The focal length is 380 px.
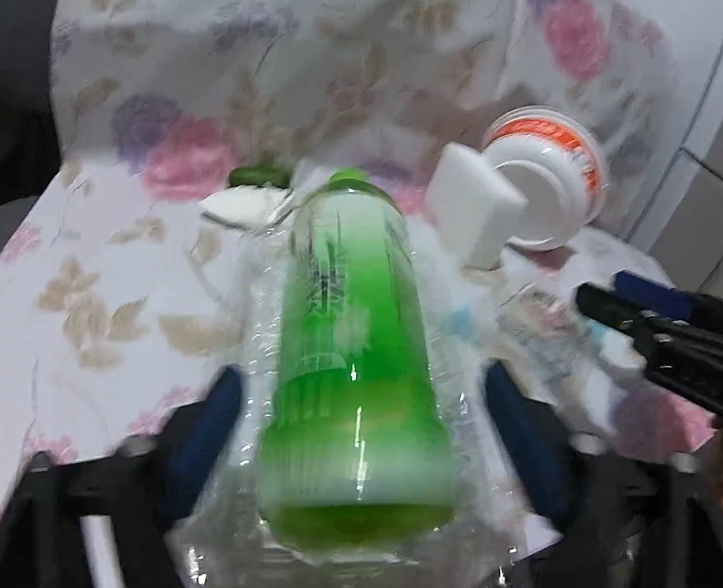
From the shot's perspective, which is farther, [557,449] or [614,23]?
[614,23]

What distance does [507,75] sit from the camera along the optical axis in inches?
12.77

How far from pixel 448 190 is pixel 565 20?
0.271 meters

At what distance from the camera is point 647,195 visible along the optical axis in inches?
21.08

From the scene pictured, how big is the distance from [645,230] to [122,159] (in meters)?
0.816

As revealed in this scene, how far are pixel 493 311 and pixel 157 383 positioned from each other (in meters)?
0.228

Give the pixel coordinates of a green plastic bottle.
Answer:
(356, 351)

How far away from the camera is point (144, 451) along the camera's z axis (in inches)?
2.73

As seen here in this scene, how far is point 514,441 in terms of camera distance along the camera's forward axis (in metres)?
0.088

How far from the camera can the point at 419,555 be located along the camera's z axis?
0.458 ft

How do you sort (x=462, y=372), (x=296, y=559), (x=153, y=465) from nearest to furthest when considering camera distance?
(x=153, y=465), (x=296, y=559), (x=462, y=372)

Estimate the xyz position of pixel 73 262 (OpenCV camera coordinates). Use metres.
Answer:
(-0.221, -0.021, 0.225)

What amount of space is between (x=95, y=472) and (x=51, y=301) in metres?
0.205

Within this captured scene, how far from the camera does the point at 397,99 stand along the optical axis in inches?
13.05

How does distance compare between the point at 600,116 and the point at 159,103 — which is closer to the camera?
the point at 159,103

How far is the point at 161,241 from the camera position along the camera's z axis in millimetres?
261

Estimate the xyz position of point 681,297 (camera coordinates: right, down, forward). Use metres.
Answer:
(0.197, 0.006, 0.169)

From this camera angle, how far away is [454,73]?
0.317 meters
